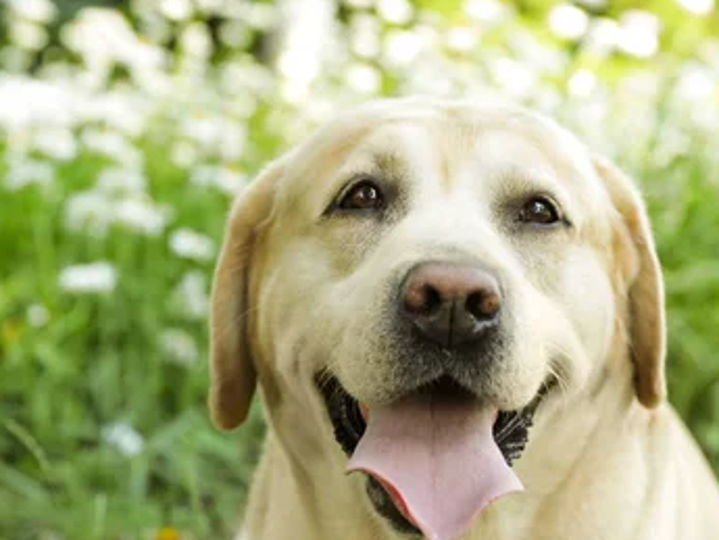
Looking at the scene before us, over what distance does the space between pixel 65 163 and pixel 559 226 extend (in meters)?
3.28

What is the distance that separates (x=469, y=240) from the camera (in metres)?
2.38

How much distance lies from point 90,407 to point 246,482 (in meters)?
0.62

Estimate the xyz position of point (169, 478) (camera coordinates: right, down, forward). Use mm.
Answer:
(-611, 671, 4213)

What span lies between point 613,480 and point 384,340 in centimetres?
63

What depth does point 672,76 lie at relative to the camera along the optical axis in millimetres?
5135

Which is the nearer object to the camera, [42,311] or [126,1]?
[42,311]

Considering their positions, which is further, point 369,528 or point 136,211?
point 136,211

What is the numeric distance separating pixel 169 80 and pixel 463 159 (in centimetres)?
373

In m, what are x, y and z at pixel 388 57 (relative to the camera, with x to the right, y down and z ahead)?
(0.13, -0.95, 5.91)

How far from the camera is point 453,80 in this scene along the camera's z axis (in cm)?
565

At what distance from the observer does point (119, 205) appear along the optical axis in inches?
183

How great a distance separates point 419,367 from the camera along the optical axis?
90.4 inches

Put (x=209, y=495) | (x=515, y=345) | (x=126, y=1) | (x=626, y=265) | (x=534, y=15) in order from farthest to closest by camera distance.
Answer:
(x=126, y=1), (x=534, y=15), (x=209, y=495), (x=626, y=265), (x=515, y=345)

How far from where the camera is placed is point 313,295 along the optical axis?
2.55m

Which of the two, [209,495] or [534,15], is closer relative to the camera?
[209,495]

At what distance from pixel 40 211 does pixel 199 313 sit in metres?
0.77

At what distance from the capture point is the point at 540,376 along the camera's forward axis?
237cm

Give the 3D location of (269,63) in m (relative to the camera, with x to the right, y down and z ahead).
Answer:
(-0.72, -1.66, 10.59)

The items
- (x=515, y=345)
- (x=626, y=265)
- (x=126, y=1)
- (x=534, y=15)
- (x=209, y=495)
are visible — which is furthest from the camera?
(x=126, y=1)

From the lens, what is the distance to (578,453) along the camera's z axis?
260 cm

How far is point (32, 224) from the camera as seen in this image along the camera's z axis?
190 inches

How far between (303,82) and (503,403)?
375 cm
